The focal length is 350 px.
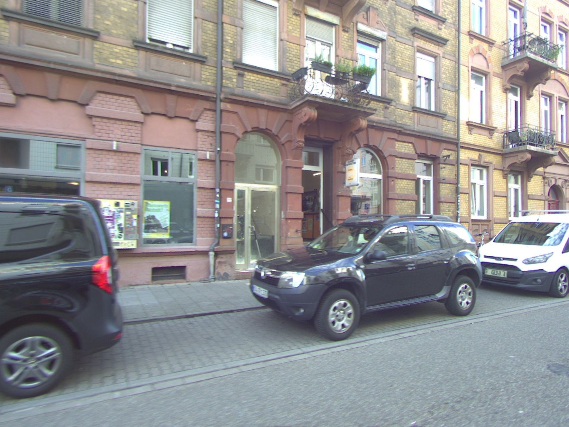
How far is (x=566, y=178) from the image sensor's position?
56.8ft

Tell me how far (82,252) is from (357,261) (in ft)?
10.9

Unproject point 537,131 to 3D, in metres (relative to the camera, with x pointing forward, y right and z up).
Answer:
(14.42, 10.38, 3.22)

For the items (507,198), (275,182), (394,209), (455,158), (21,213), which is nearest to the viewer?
(21,213)

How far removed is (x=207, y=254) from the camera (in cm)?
856

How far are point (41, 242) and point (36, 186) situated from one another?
12.0 meters

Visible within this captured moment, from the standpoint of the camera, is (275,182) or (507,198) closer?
(275,182)

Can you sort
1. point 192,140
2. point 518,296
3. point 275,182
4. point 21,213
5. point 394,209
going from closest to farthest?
point 21,213, point 518,296, point 192,140, point 275,182, point 394,209

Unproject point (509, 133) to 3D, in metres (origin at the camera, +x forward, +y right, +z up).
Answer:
(14.34, 9.18, 3.13)

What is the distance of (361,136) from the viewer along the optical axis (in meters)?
11.1

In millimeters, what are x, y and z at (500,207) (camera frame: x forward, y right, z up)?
(14792, 9121, 250)

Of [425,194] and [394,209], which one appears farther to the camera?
[425,194]

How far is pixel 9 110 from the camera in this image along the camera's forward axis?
695cm

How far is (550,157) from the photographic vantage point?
1492 cm

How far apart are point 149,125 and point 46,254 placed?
5598 mm

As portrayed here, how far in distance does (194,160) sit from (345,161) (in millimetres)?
4390

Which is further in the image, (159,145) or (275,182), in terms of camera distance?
(275,182)

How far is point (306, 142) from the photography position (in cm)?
1099

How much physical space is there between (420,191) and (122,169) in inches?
448

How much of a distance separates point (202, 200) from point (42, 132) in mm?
3557

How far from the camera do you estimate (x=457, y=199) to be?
13459 mm

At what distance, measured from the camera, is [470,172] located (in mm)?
15080

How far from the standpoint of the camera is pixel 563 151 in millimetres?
17379
